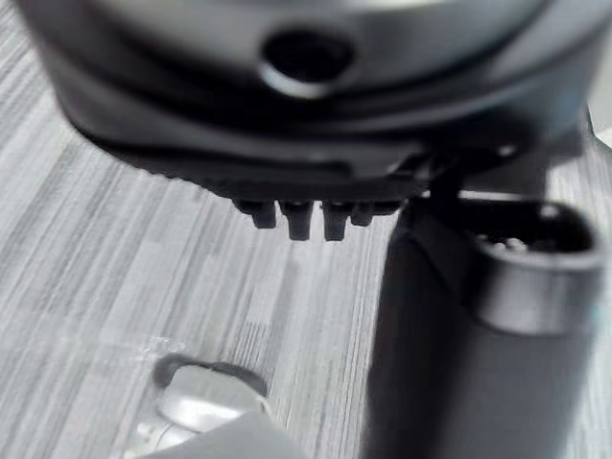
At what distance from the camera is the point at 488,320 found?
36mm

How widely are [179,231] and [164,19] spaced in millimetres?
598

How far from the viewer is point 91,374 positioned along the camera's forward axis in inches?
18.84

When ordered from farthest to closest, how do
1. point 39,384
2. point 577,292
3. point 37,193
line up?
1. point 37,193
2. point 39,384
3. point 577,292

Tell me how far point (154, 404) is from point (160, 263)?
0.248 metres

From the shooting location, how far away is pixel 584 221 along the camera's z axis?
51mm

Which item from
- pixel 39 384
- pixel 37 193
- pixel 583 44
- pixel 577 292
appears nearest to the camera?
pixel 577 292

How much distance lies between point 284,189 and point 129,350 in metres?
0.576

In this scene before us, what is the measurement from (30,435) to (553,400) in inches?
26.59

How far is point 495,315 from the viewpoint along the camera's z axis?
0.117 feet

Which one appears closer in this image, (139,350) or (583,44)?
(583,44)

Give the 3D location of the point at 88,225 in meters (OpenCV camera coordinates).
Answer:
(-0.395, -0.006, 0.542)

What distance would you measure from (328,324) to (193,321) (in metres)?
0.286

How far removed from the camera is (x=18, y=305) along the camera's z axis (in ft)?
1.554

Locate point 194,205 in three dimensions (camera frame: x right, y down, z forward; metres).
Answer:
(-0.233, -0.049, 0.614)

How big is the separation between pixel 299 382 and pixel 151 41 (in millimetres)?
649

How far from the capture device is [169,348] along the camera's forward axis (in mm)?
525

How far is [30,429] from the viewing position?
43.4cm

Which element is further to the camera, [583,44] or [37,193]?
[37,193]

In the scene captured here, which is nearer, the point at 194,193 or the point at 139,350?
the point at 139,350

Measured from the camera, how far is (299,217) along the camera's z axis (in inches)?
5.78

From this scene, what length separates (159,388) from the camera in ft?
1.653

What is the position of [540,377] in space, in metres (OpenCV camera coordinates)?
(0.031, 0.020, 0.036)
